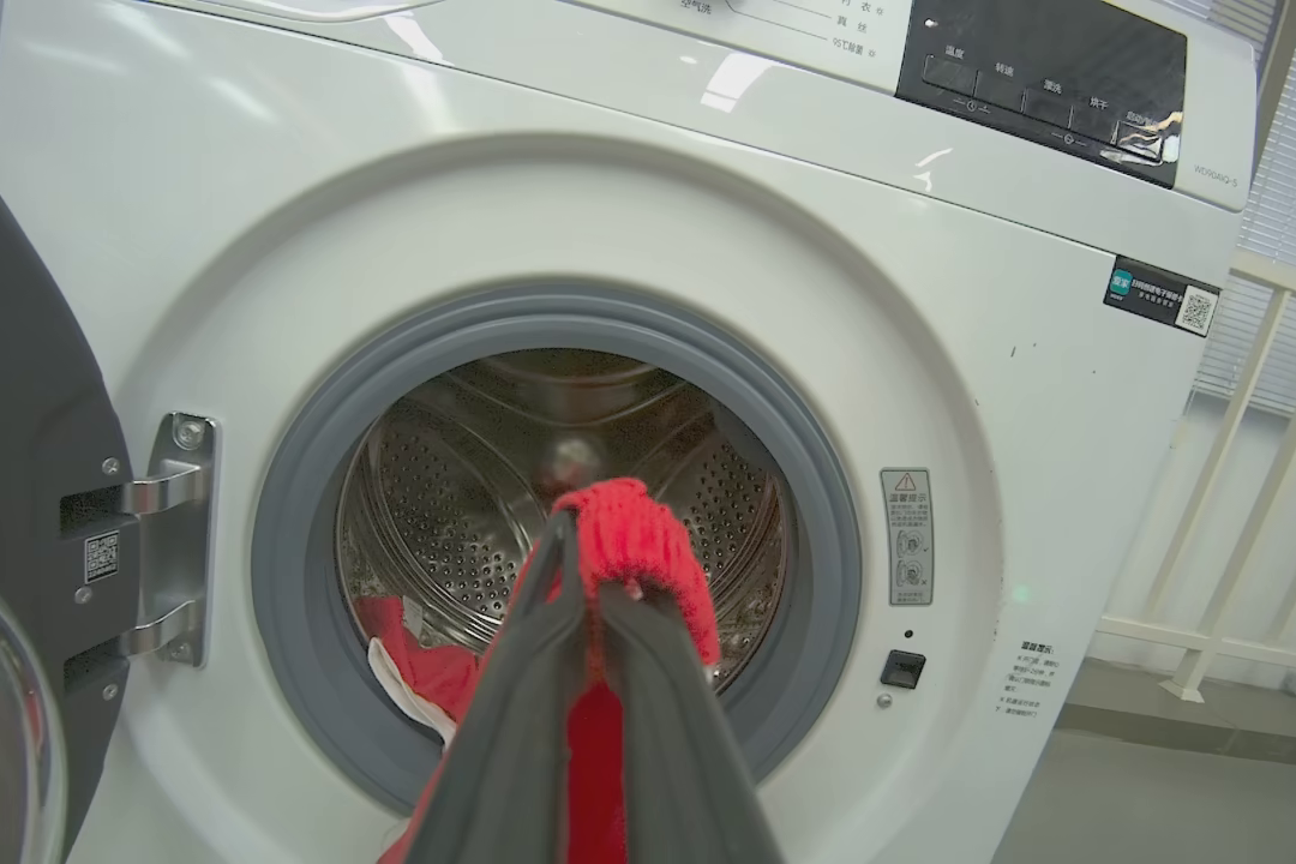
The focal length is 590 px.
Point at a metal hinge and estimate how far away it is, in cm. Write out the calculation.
Pixel: (169, 496)
Edges: (157, 654), (173, 413)
Span in the image = √((173 − 157)² + (654 − 413)²) = 242 px
Actual span ≈ 11.5 cm
Depth = focal length × actual span ÷ span in the image = 590 × 11.5 ÷ 242 = 28.0 cm
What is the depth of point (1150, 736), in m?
1.079
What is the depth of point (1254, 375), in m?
1.011
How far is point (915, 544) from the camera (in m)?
0.311
